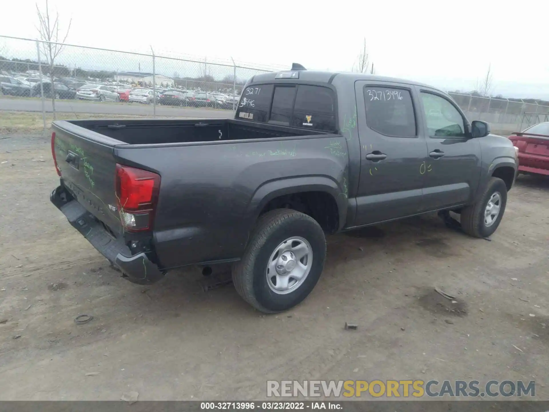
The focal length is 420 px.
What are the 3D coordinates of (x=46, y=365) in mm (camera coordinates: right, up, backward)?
(-1546, -1080, -2828)

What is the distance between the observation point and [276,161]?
3.22 metres

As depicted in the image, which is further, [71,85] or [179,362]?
[71,85]

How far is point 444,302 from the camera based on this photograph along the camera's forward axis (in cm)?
397

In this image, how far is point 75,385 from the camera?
2660 mm

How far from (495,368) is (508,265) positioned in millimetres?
2244

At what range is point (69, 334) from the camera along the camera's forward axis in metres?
3.15

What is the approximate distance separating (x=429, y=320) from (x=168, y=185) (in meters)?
2.50

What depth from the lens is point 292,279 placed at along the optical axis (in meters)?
3.62

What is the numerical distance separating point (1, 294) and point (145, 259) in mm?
1756

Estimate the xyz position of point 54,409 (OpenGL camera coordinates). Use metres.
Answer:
(-1.30, -1.21, -2.47)

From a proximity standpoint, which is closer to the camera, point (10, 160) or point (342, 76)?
point (342, 76)

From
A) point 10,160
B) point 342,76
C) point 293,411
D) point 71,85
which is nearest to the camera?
point 293,411

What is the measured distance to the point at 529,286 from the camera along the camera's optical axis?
441 centimetres

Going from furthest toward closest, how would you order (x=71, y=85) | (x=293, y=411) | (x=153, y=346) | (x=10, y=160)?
(x=71, y=85), (x=10, y=160), (x=153, y=346), (x=293, y=411)

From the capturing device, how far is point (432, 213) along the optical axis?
5355 mm

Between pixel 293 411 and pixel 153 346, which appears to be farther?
pixel 153 346

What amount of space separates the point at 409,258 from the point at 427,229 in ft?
4.11

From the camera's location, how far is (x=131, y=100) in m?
12.3

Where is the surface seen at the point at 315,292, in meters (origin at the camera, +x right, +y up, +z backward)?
(0.40, -0.83, -4.02)

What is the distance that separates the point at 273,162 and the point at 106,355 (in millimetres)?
1845

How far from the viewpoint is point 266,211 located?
354cm

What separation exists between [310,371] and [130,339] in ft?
4.50
